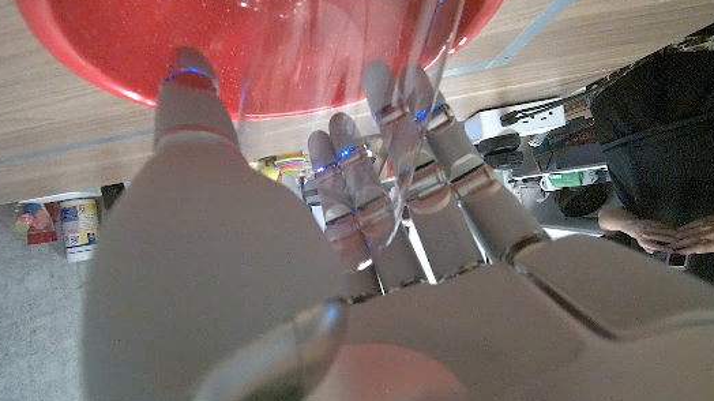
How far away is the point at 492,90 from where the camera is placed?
44.1cm

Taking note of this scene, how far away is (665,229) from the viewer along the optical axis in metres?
1.010

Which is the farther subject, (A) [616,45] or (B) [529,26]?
(A) [616,45]

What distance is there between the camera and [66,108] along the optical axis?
9.56 inches

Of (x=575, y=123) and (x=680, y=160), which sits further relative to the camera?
(x=575, y=123)

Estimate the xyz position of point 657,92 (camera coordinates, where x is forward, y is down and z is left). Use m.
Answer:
(1.077, -0.319, -0.960)

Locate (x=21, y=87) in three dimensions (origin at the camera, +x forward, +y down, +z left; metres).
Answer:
(0.199, -0.075, 0.244)

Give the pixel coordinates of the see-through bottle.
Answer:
[342,29]

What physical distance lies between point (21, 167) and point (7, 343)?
0.860m

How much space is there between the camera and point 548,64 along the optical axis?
1.252 feet

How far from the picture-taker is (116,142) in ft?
1.148

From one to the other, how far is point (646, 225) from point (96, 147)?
147.0cm

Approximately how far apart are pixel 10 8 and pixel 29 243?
3.907 feet

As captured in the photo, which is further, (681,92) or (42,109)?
(681,92)

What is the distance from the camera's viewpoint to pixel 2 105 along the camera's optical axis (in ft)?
0.711

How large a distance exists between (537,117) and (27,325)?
4.866ft

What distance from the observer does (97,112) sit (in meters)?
0.263

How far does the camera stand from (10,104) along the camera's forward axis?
218 mm
